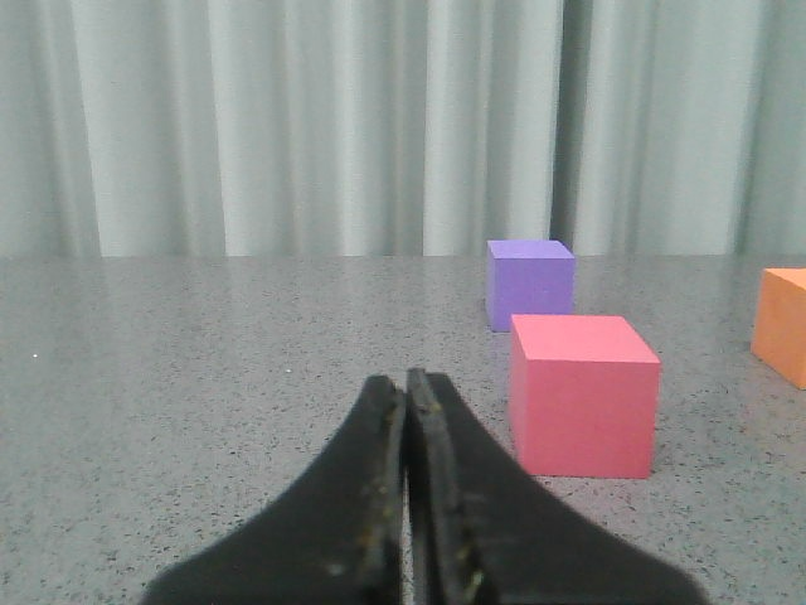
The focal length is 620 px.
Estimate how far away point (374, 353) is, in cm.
44.1
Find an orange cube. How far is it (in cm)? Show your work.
Position in the image: (778, 339)
Edges: (778, 269), (778, 372)
Span in pixels = 372 − 269 = 103 px
Physical span ≈ 6.8 cm
Distance from the camera = focal length × physical span ÷ span in pixels = 620 × 6.8 ÷ 103 = 40.9 cm
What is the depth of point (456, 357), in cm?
43.3
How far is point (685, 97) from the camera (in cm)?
69.0
